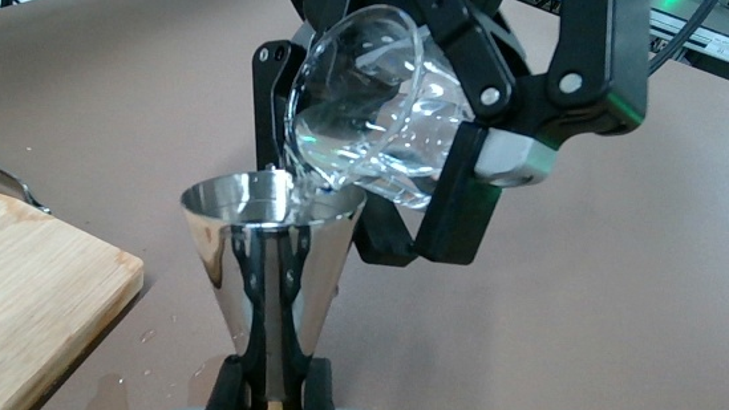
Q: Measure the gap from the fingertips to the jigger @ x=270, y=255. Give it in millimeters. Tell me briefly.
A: Straight-line range from the fingertips to the jigger @ x=270, y=255: 65 millimeters.
